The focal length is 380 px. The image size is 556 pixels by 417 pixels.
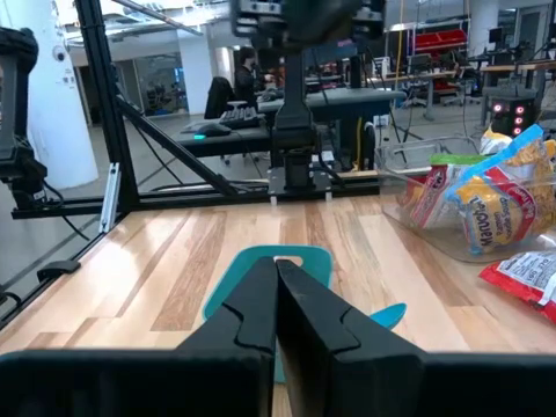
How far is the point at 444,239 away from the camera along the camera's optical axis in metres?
0.54

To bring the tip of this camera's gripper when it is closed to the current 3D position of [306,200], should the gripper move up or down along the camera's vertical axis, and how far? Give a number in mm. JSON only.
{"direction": "up", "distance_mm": 34}

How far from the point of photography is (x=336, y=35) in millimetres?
393

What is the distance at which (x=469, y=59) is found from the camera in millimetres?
4985

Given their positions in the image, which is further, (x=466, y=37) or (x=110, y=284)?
(x=466, y=37)

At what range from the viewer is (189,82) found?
466.0 cm

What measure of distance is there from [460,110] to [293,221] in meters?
5.22

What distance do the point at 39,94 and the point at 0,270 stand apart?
1.76 metres

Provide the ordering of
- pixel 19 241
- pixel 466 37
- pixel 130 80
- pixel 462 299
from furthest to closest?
pixel 466 37 > pixel 130 80 > pixel 19 241 > pixel 462 299

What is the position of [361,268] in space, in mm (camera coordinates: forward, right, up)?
(493, 105, -76)

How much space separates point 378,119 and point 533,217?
875 millimetres

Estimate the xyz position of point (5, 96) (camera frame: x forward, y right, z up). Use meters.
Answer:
(0.705, -0.548, 0.225)

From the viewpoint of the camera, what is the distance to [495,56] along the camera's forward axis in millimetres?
5038

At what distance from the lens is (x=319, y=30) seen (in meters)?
0.39

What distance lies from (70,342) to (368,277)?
349 mm

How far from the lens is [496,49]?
5.01m

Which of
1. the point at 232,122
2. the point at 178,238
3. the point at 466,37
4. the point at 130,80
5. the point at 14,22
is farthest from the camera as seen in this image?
the point at 466,37

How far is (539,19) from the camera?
487.9 centimetres

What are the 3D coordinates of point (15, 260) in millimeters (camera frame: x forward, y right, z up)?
(2509, -1874, -369)

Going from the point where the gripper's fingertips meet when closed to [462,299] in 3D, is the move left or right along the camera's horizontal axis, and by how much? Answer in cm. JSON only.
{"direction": "right", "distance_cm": 19.5}

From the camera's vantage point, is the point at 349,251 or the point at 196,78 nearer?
the point at 349,251

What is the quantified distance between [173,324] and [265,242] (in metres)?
0.22

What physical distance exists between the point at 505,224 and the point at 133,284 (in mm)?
468

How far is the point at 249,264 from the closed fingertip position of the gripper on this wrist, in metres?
0.31

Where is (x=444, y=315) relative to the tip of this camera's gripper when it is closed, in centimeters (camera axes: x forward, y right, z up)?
(28.5, 16.6, -8.8)

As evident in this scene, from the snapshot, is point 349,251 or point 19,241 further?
point 19,241

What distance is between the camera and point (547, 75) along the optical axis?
5.24 metres
